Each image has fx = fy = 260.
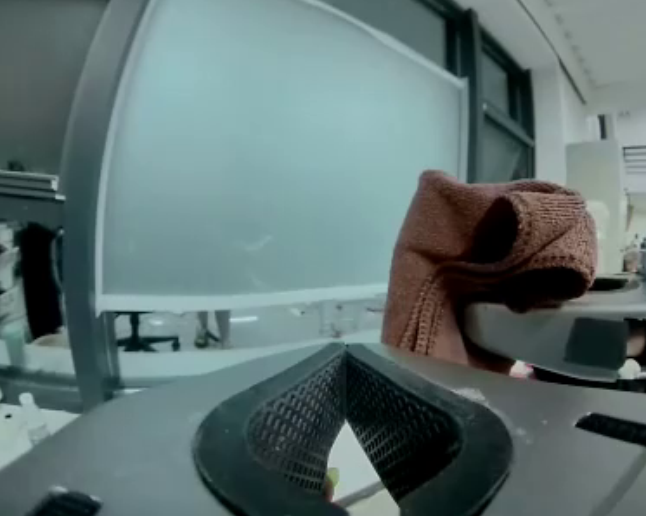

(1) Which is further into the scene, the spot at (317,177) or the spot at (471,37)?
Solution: the spot at (471,37)
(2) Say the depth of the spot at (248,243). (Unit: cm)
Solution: 89.2 centimeters
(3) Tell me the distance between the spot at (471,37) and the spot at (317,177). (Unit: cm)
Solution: 145.9 centimeters
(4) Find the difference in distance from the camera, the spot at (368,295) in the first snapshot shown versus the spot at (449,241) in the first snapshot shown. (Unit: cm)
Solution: 106.8 centimeters
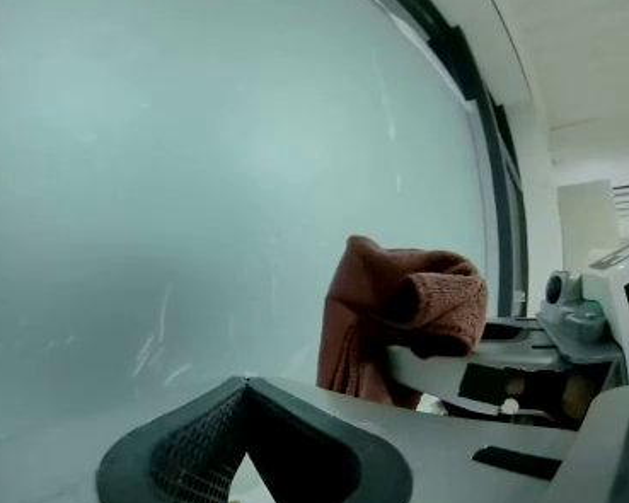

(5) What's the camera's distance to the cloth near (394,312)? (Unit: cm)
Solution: 15.2 centimeters
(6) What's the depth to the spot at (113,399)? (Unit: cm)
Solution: 18.1 centimeters
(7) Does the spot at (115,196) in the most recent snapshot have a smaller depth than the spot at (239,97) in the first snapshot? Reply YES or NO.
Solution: YES
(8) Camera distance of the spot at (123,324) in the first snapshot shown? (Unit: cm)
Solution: 141.2 centimeters
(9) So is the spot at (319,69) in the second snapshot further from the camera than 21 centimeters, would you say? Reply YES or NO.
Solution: YES
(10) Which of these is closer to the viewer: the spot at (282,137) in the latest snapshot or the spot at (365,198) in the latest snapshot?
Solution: the spot at (282,137) in the latest snapshot
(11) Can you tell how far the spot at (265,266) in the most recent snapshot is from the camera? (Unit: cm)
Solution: 31.5 centimeters
